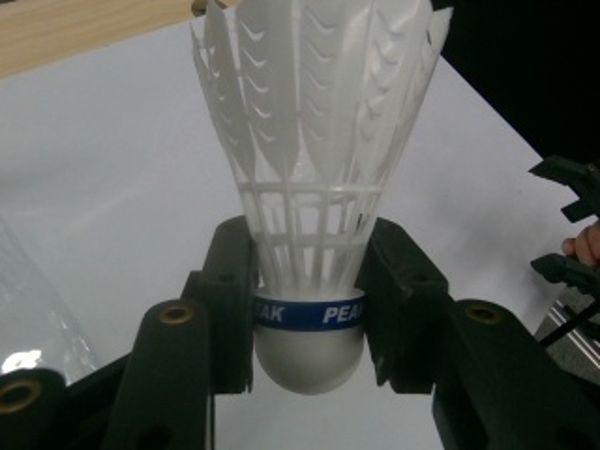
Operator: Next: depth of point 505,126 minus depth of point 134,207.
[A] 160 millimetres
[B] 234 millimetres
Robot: [B]
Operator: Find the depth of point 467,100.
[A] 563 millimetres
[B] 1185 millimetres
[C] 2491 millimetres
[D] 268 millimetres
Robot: [A]
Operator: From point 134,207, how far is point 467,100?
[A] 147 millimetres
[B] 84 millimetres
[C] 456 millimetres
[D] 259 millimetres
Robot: [C]
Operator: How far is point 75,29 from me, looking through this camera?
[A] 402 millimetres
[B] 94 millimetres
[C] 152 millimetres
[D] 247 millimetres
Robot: [A]
